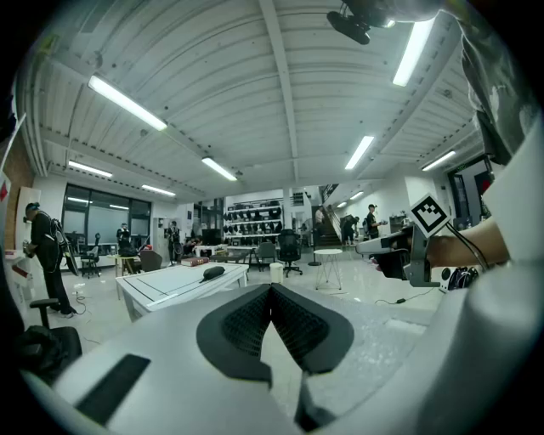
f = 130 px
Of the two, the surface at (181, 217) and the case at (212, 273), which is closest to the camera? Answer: the case at (212, 273)
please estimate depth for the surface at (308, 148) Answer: approximately 2.70 m
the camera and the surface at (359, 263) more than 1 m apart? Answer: yes
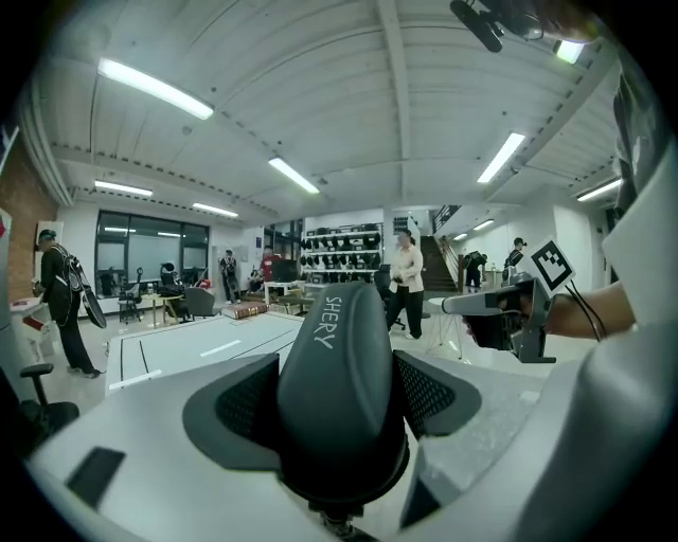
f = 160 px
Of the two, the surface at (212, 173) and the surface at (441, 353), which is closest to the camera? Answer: the surface at (441, 353)
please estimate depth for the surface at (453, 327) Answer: approximately 2.43 m
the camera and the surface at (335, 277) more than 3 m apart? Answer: yes
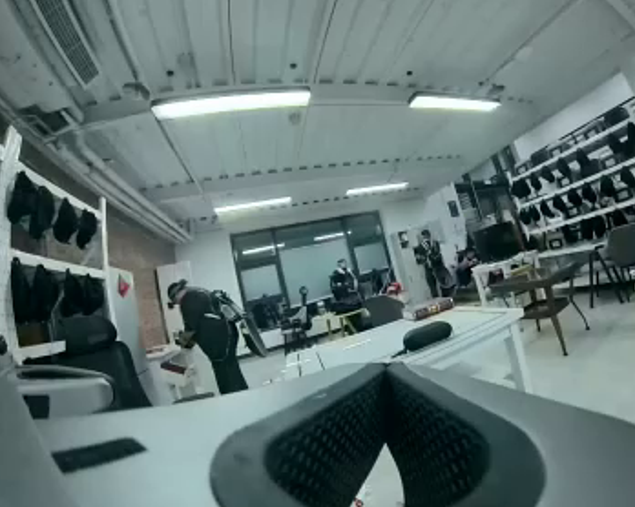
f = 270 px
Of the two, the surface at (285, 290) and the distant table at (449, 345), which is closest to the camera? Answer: the distant table at (449, 345)
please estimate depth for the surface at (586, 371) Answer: approximately 1.25 m
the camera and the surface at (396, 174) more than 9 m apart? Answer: no
